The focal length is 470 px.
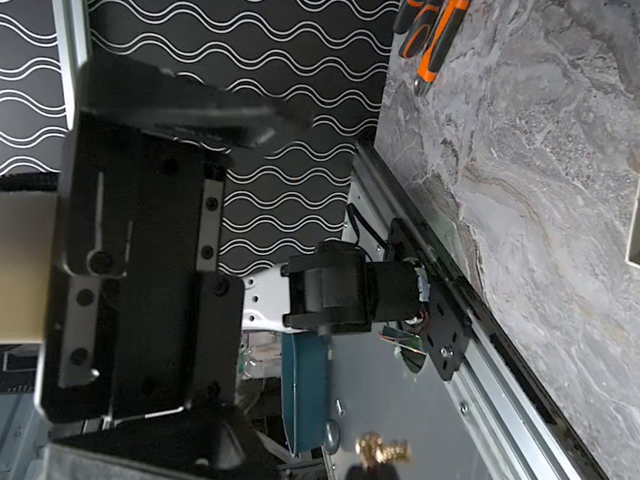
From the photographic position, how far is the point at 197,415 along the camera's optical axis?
0.578 ft

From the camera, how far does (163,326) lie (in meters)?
0.185

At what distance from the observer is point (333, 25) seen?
65.5cm

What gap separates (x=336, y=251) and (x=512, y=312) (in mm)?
180

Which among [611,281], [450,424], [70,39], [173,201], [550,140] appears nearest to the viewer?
[173,201]

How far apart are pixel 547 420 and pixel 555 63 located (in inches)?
9.77

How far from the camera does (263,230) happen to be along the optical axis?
798 millimetres

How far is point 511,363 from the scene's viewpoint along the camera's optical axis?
379 millimetres

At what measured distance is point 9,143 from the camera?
0.647 meters

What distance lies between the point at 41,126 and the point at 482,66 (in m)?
0.555

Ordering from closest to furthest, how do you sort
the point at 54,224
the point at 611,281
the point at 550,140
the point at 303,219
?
the point at 54,224
the point at 611,281
the point at 550,140
the point at 303,219

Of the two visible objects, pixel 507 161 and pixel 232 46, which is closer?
pixel 507 161

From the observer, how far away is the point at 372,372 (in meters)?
0.685

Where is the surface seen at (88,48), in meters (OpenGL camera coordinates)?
(-0.275, 0.216, -0.595)

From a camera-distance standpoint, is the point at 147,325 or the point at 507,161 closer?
the point at 147,325

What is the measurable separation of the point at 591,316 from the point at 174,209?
0.263 m

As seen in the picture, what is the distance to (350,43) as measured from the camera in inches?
26.48

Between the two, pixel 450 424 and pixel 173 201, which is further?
pixel 450 424

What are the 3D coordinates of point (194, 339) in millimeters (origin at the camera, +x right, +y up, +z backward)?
(-47, -35, -187)

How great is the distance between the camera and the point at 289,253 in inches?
32.70

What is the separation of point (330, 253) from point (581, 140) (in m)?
0.253

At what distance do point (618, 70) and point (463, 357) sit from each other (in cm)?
27.7

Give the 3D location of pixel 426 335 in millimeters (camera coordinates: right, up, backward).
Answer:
(117, -96, -498)
